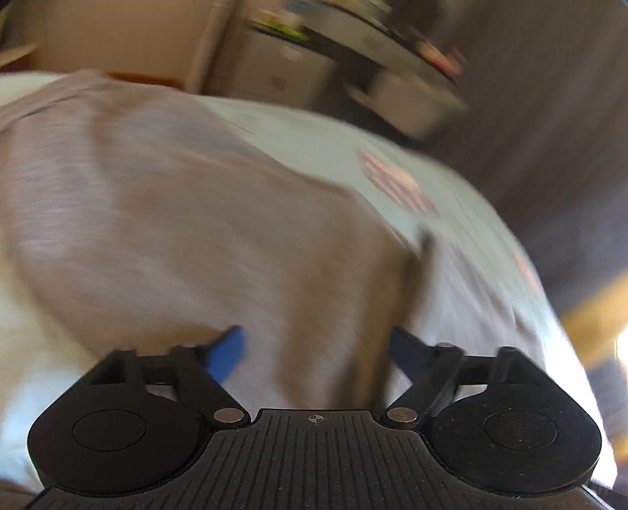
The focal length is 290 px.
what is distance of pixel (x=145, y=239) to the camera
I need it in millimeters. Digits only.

164

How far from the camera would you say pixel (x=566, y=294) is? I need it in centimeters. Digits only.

104

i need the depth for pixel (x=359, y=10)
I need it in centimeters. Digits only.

123

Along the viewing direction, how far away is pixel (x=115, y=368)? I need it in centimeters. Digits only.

8

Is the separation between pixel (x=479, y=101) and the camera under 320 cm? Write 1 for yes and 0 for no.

1

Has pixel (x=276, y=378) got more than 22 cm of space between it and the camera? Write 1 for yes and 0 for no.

0

